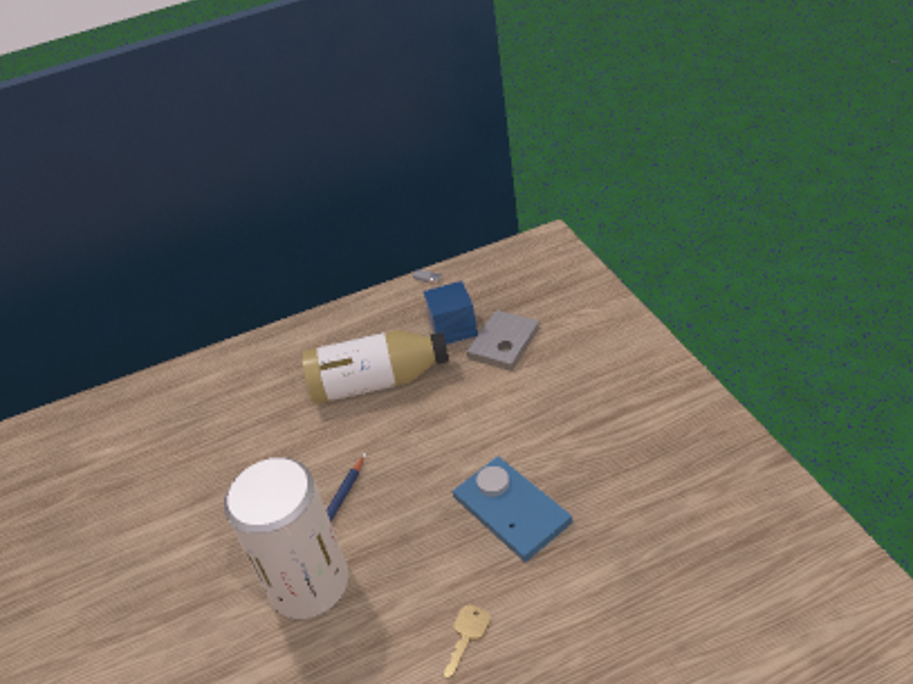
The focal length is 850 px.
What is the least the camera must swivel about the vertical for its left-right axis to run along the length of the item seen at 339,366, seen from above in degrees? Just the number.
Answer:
10
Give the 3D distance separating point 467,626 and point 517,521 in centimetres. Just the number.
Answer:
9
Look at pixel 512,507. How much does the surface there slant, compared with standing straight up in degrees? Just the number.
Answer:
90
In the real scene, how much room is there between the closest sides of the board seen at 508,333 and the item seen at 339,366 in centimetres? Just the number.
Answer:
2
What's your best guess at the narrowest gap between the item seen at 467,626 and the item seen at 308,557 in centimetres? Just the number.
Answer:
9
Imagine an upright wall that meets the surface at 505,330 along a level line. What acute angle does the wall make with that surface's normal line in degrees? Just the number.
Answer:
1
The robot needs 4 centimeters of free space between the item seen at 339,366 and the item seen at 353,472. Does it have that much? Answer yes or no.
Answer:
yes
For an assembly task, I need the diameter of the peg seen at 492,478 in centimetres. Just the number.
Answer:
3
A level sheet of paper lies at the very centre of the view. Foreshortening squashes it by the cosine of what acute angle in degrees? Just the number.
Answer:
48
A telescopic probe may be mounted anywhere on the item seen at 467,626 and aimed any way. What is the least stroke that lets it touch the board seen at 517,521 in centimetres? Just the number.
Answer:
5
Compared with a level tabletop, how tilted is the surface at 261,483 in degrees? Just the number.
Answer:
0
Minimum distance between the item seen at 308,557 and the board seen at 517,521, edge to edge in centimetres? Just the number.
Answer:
11
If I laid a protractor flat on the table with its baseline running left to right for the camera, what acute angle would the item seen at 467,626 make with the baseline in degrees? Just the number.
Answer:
65
